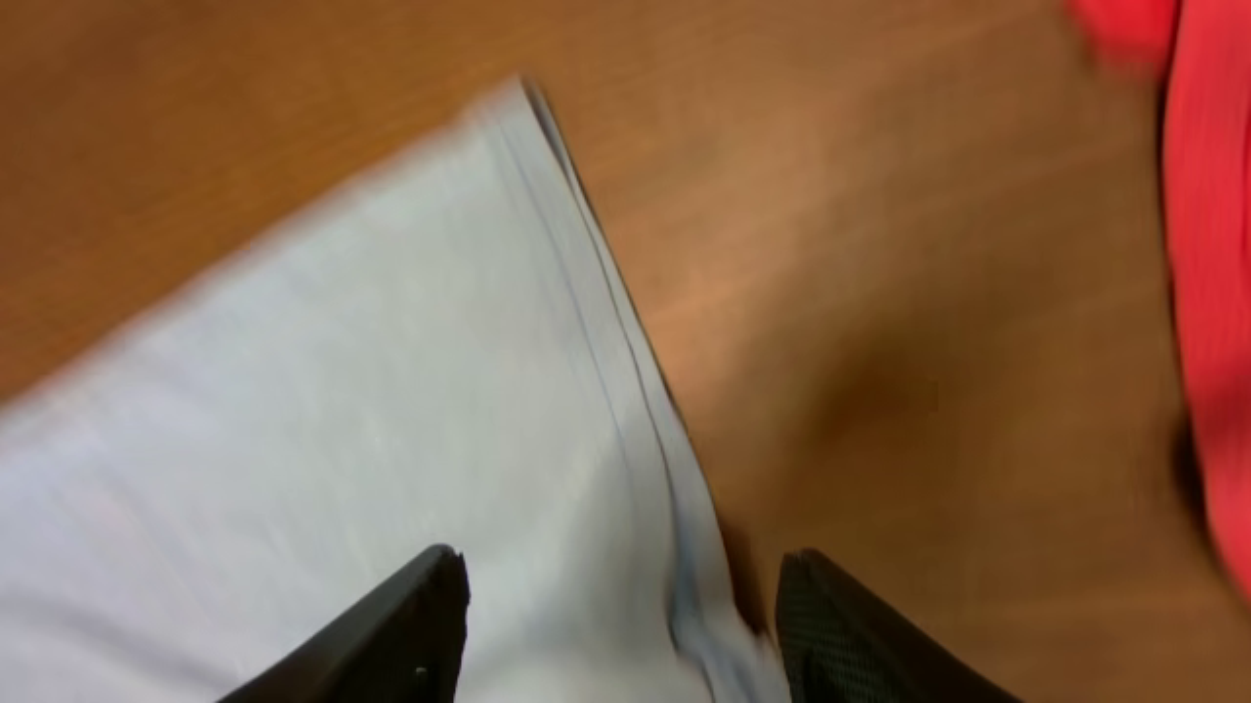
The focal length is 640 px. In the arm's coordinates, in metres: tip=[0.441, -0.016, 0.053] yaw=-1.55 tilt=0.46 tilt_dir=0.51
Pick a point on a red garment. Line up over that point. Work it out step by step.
Red garment: at (1187, 36)
Spot straight below the gripper: (676, 488)
Gap right in the picture: about 0.097 m
Gap up in the picture: about 0.093 m
Picture right, in the arm's axes = (cos(yaw), sin(yaw)) = (cos(-1.55), sin(-1.55)) = (0.021, -1.000)
Picture up, in the arm's axes = (-sin(yaw), cos(yaw)) = (1.000, 0.021)
Move = gap right * picture right + gap up * picture up = 0.097 * (0.021, -1.000) + 0.093 * (1.000, 0.021) = (0.095, -0.095) m
Target = tip + move = (0.441, -0.016) + (0.095, -0.095) = (0.536, -0.111) m
Length of the move = sqrt(0.095^2 + (-0.095)^2) = 0.134 m
Lined up before moving (within 0.02 m)? 0.134 >= 0.02, so no
